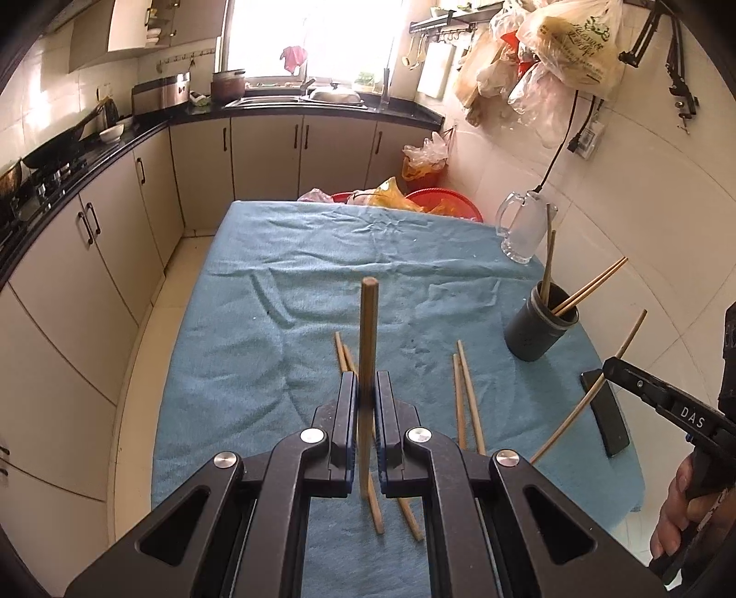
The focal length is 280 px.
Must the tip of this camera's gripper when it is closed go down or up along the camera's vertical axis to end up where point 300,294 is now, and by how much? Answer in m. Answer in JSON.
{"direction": "up", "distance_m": 0.052}

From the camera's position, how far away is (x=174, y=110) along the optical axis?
946 mm

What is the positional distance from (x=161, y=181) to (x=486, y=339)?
1537mm

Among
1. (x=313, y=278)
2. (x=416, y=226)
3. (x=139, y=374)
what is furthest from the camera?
(x=139, y=374)

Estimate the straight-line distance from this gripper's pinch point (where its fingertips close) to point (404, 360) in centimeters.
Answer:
22.1

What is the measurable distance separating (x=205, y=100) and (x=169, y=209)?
73.5 cm

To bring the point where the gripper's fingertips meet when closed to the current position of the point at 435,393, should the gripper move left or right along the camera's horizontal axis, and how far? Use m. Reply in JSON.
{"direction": "right", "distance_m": 0.083}

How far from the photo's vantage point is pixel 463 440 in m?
0.28

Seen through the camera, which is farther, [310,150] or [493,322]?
[310,150]

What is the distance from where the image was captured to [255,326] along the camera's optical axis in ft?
1.10

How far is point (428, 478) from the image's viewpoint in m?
0.06

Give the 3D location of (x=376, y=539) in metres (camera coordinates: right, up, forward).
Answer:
(0.010, -0.217, 0.197)

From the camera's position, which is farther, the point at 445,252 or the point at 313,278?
the point at 445,252

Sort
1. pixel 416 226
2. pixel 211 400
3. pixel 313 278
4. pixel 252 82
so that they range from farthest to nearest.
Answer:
pixel 252 82 → pixel 416 226 → pixel 313 278 → pixel 211 400

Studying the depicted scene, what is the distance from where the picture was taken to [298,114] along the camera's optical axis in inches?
43.76

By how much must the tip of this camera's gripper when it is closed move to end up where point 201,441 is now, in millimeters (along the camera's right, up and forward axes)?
(-165, -101, 95)

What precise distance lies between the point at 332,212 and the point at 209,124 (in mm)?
1123

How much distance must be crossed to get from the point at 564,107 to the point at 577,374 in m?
0.69

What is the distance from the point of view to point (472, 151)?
100.5 centimetres

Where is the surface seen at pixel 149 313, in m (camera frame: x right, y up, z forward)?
(-1.053, -0.037, 1.083)

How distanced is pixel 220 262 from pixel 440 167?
1164 mm

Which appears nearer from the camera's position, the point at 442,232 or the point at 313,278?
the point at 313,278

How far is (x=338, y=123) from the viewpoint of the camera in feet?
3.88

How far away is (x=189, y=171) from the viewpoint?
119.3cm

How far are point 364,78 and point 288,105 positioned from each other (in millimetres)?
693

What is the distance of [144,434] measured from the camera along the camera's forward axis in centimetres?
74.7

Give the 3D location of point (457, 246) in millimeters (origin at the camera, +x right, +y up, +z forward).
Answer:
(188, 123, 549)
